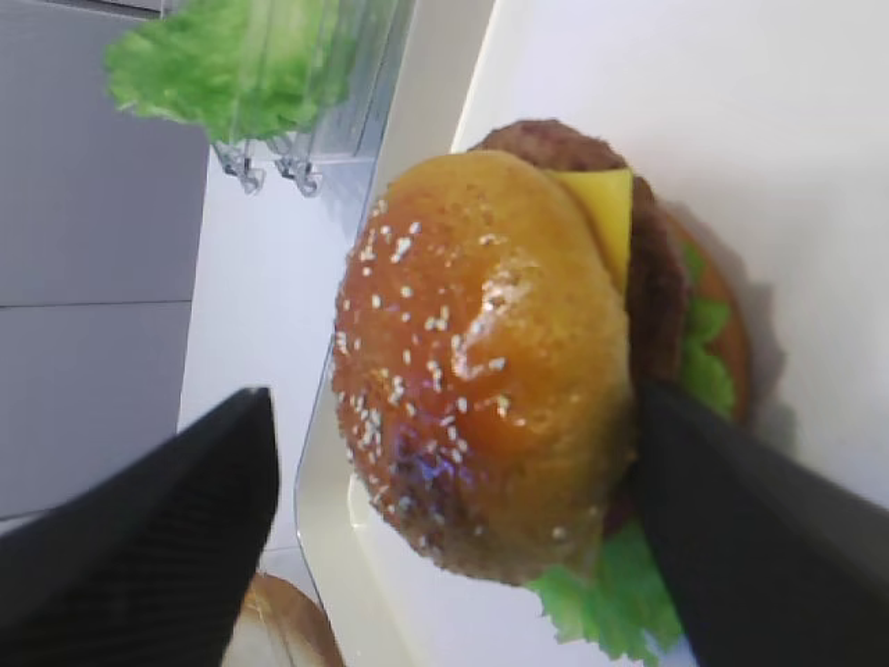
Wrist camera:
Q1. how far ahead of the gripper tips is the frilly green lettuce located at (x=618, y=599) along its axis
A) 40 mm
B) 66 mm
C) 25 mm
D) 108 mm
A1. C) 25 mm

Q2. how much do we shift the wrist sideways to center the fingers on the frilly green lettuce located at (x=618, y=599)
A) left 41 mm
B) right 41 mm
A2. B) right 41 mm

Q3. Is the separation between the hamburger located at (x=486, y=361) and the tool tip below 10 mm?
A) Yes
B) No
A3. B) No

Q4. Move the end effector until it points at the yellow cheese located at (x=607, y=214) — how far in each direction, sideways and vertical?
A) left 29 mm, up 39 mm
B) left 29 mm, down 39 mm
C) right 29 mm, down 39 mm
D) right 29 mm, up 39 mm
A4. D) right 29 mm, up 39 mm

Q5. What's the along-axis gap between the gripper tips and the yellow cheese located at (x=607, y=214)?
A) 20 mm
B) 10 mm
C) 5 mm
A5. A) 20 mm

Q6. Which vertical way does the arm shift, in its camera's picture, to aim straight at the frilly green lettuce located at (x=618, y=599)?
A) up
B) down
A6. B) down

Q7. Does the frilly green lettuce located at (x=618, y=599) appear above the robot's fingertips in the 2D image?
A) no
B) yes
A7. A) no

